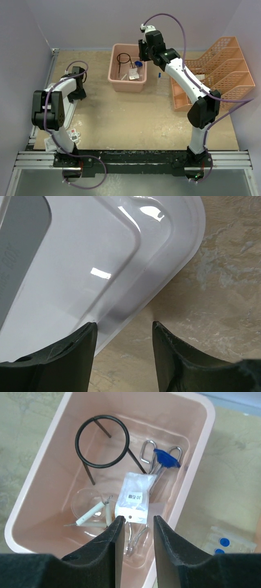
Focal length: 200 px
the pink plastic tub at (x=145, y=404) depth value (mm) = 318
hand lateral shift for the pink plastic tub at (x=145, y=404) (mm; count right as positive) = +9
